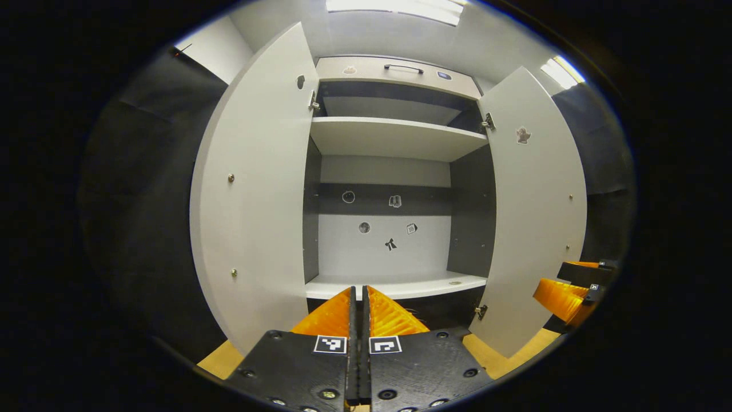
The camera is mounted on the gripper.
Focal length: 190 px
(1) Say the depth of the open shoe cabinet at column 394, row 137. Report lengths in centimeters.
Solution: 41.9 cm
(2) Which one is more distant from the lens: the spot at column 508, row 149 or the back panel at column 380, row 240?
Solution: the back panel at column 380, row 240
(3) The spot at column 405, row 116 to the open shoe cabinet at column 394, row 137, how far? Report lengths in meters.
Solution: 0.180 m
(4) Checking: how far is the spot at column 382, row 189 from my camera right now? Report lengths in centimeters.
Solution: 57.9 cm
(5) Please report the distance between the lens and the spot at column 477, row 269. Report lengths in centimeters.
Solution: 40.4 cm
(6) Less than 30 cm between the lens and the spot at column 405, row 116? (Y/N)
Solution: N
